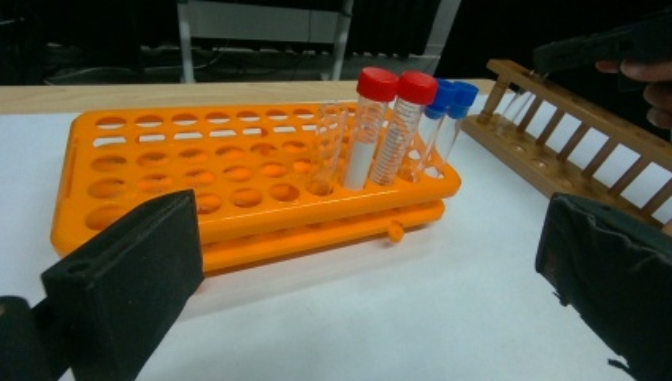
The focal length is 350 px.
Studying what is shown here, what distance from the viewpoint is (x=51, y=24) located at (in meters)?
1.507

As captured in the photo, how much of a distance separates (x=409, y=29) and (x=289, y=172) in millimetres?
2536

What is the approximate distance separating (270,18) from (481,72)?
3.158ft

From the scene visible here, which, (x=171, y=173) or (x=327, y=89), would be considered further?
(x=327, y=89)

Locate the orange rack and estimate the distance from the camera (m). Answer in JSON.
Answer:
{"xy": [197, 167], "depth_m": 0.205}

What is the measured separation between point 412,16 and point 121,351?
8.753 feet

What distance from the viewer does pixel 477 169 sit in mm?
360

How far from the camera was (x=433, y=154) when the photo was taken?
0.766 ft

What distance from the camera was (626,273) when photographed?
64 mm

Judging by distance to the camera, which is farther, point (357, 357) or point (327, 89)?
point (327, 89)

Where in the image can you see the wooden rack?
(588, 151)

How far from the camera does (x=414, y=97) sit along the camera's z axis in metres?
0.183

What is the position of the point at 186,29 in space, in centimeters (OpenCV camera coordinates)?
(-62.9, -68.0, 143.7)

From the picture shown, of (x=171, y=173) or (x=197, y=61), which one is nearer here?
(x=171, y=173)

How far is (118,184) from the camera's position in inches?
7.35

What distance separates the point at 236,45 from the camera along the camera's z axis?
204.1 cm

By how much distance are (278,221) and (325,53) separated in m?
2.275

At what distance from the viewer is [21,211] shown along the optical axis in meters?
0.216

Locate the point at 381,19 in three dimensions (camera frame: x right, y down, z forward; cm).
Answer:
(29.9, -113.5, 227.3)
